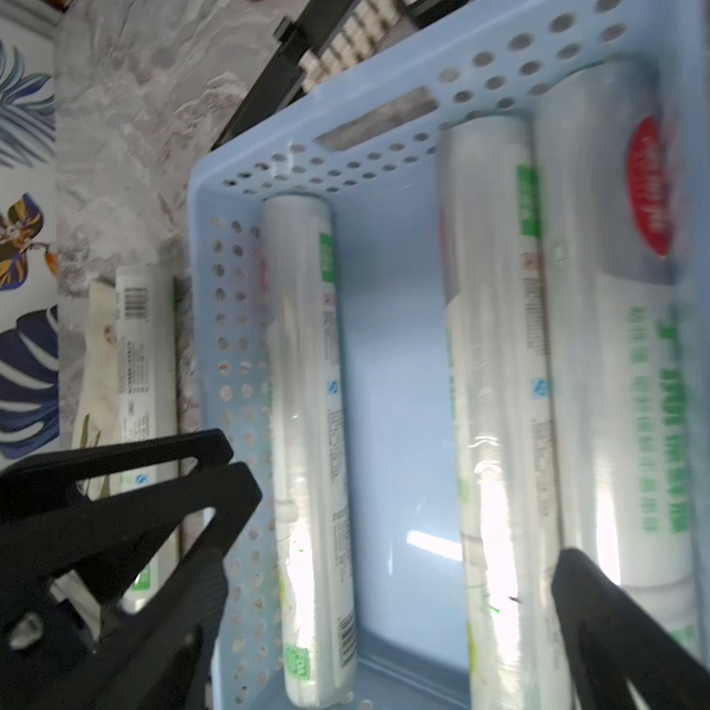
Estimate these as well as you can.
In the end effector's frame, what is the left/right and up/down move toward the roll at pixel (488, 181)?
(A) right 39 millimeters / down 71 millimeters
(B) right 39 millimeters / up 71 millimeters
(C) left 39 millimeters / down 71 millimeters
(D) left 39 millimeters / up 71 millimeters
B

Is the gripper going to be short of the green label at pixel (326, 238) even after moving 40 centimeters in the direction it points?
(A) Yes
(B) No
B

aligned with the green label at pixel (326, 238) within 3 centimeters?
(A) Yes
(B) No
B

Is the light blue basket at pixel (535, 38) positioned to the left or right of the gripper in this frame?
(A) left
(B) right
B

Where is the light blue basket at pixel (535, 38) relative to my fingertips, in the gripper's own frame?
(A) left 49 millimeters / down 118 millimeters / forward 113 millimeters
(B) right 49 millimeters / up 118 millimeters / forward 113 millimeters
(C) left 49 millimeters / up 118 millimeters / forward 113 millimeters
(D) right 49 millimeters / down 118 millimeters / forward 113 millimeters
B

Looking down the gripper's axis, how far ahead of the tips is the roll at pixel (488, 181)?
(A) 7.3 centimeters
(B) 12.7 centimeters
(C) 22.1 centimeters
B

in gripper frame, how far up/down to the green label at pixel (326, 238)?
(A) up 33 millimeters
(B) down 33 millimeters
A

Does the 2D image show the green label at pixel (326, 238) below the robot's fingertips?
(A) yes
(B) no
B

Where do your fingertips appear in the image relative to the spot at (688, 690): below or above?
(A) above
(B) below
A

